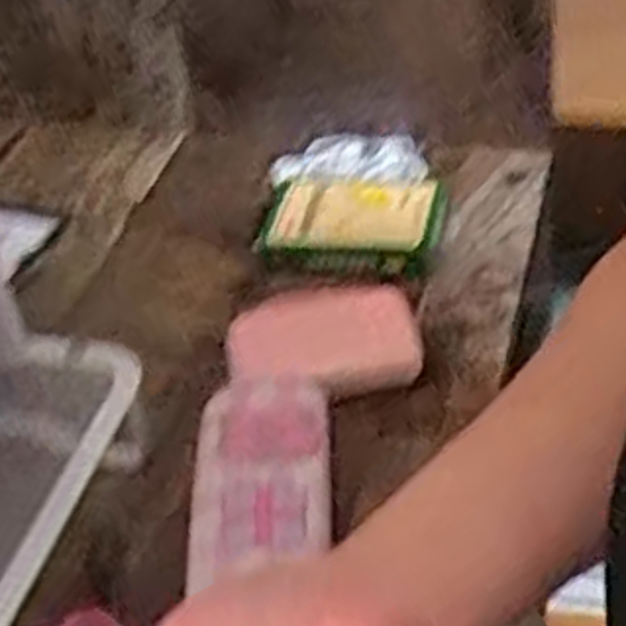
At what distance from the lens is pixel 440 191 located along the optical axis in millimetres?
719

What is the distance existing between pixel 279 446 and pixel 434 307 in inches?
6.02

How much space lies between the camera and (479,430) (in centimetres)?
41.8

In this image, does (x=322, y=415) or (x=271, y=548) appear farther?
(x=322, y=415)

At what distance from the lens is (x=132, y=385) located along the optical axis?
1.766 feet

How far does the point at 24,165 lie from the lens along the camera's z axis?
807 mm

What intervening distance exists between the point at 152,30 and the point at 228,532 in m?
0.419

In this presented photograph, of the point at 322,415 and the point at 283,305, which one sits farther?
the point at 283,305

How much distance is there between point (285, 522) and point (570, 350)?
0.509 ft

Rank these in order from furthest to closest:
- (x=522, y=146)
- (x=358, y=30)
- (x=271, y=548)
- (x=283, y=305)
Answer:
(x=358, y=30) > (x=522, y=146) > (x=283, y=305) > (x=271, y=548)

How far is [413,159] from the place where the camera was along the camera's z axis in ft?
2.501

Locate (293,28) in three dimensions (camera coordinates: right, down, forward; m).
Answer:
(-0.014, -0.207, 0.859)

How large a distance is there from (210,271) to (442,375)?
0.182m

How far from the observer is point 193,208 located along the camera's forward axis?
74.3cm

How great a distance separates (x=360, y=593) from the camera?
37.3 centimetres

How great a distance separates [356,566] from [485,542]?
0.144 feet

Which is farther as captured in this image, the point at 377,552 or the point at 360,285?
the point at 360,285

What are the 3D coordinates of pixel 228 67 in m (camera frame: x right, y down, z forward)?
(-0.061, -0.179, 0.865)

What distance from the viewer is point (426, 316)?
0.647 m

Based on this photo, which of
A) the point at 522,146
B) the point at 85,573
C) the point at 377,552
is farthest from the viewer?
the point at 522,146

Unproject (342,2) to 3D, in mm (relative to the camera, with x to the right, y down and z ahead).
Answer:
(22, -226, 861)

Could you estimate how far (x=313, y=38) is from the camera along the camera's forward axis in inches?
34.50
